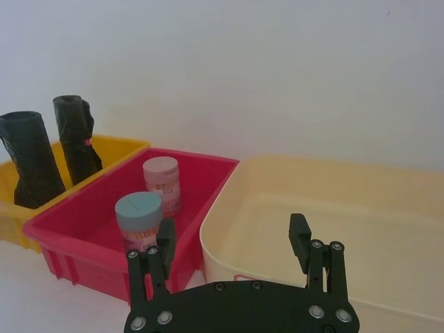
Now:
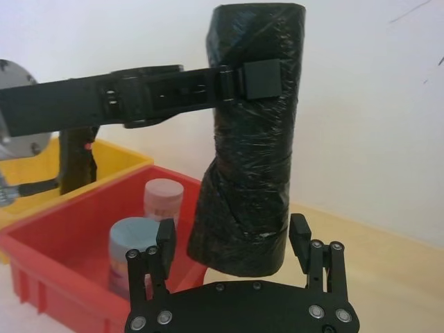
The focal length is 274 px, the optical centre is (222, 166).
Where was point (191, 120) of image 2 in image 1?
[178, 98]
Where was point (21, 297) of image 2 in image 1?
[56, 274]
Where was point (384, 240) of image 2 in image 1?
[372, 176]
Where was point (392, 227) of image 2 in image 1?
[382, 163]
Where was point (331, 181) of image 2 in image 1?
[318, 131]
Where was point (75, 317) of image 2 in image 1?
[102, 281]
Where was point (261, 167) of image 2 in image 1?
moved
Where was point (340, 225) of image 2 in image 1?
[330, 170]
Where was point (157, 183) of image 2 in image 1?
[154, 162]
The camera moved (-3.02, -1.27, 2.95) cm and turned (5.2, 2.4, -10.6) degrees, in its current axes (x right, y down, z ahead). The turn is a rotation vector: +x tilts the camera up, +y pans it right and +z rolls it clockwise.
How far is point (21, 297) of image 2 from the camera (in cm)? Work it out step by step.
Same point in image 1: (56, 274)
Lens distortion: small
With the camera's turn undone = (56, 274) rotated by (-5.2, -2.4, 10.6) degrees = (13, 271)
Disparity in y = 271 - 297 = -26 px
Pixels from centre = 271 - 166 = 105 px
Depth = (focal length · move down - pixels from centre · move ahead) / disparity = (274 · (-1.27) - 105 · 2.95) / (-26) = (-347.98 - 309.75) / (-26) = -657.73 / (-26) = 25.3 cm
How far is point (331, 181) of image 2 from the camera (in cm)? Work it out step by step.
Same point in image 1: (318, 131)
Lens distortion: small
With the camera's turn undone = (318, 131) rotated by (-5.2, -2.4, 10.6) degrees = (307, 173)
Disparity in x = 307 - 331 = -24 px
Pixels from centre = 307 - 222 = 85 px
Depth = (focal length · move right - pixels from centre · move ahead) / disparity = (274 · (-3.02) - 85 · 2.95) / (-24) = (-827.48 - 250.75) / (-24) = -1078.23 / (-24) = 44.9 cm
